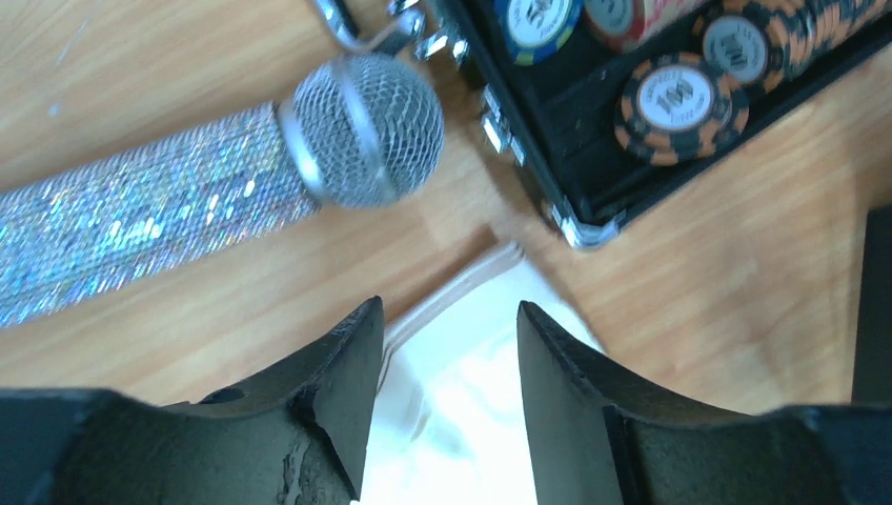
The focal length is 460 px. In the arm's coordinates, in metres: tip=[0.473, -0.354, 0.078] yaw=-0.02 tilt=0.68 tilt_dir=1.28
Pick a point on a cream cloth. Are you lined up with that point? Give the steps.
Cream cloth: at (447, 457)
Going straight down, the gripper lands at: (423, 267)
Offset right in the image ≈ 0.013 m
Offset up in the image ≈ -0.105 m
Image right, in the arm's axes = (cos(yaw), sin(yaw)) = (cos(-0.02), sin(-0.02)) = (1.000, -0.020)
Image up, in the arm's axes = (-sin(yaw), cos(yaw)) = (0.020, 1.000)
Move = offset right × image right + offset up × image up = 0.013 × (1.000, -0.020) + (-0.105) × (0.020, 1.000) = (0.011, -0.105) m
New position = tip + move = (0.473, -0.354) + (0.011, -0.105) = (0.484, -0.459) m
Distance to move = √(0.011² + (-0.105)²) = 0.106 m
Lined up (within 0.02 m)? 0.106 ≥ 0.02, so no
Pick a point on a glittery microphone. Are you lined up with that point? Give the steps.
Glittery microphone: at (146, 209)
Going straight down, the gripper lands at: (423, 267)
Offset right in the image ≈ -0.091 m
Offset up in the image ≈ 0.033 m
Image right, in the arm's axes = (cos(yaw), sin(yaw)) = (cos(-0.02), sin(-0.02)) = (1.000, -0.020)
Image up, in the arm's axes = (-sin(yaw), cos(yaw)) = (0.020, 1.000)
Move = offset right × image right + offset up × image up = -0.091 × (1.000, -0.020) + 0.033 × (0.020, 1.000) = (-0.090, 0.035) m
New position = tip + move = (0.473, -0.354) + (-0.090, 0.035) = (0.383, -0.319) m
Distance to move = √((-0.090)² + 0.035²) = 0.097 m
Lined up (within 0.02 m)? 0.097 ≥ 0.02, so no
